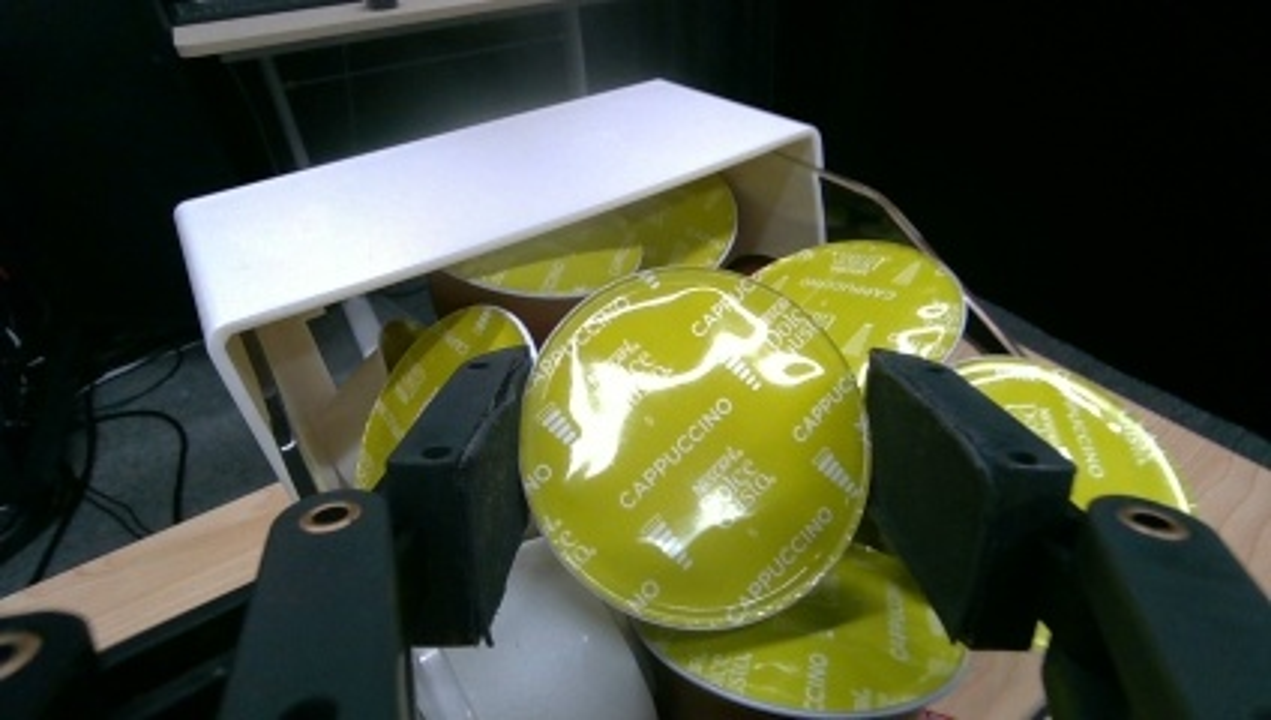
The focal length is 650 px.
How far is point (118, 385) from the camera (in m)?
1.55
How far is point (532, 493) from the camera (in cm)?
7.9
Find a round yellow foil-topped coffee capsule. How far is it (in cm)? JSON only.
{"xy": [693, 454], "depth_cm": 8.0}
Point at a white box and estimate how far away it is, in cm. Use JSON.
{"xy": [325, 232], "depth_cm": 12.8}
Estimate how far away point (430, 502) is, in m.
0.07
